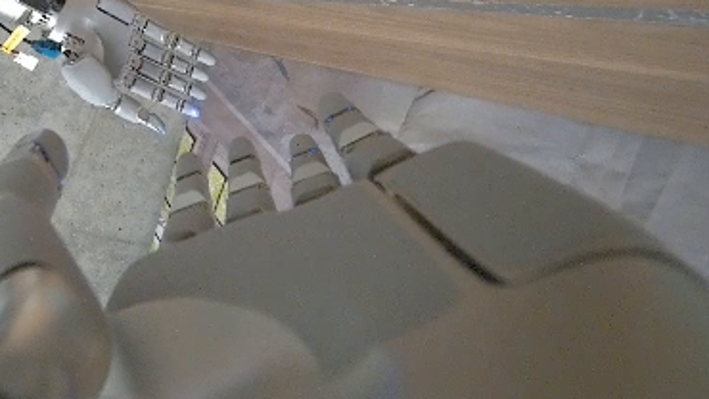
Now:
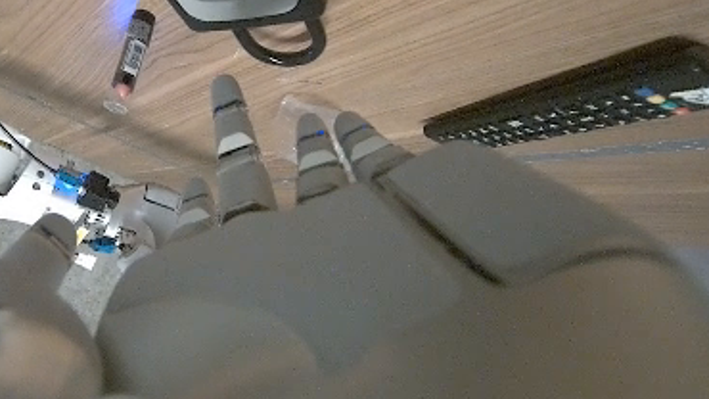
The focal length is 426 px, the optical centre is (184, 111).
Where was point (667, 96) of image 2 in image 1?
out of view
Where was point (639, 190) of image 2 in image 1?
[513, 52]
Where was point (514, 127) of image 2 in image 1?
out of view
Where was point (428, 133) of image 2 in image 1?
out of view
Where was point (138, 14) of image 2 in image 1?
out of view
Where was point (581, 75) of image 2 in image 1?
out of view
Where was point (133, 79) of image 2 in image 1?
out of view
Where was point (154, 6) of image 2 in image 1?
out of view
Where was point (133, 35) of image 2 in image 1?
out of view
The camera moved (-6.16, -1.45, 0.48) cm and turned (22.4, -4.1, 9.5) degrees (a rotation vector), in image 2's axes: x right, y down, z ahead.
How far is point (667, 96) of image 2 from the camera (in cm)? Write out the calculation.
In image 1: out of view, so can't triangulate
Estimated depth ≈ 23.2 cm
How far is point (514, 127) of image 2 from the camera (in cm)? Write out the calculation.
In image 1: out of view, so can't triangulate
Estimated depth ≈ 30.6 cm
